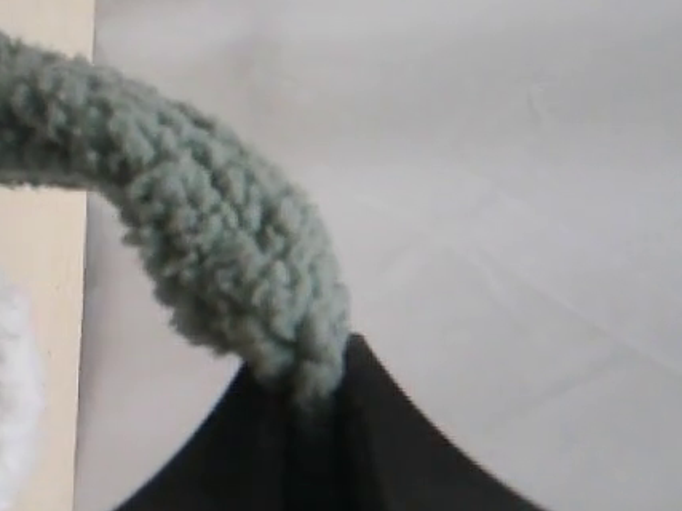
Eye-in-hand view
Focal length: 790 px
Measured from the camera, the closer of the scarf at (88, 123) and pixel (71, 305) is the scarf at (88, 123).
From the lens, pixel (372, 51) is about 17 inches away.
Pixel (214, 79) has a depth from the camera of 18 inches.
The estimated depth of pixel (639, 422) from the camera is 15 inches.
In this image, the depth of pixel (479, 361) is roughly 16 inches.
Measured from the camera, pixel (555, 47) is 16 inches away.
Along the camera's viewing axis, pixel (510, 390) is 16 inches out.
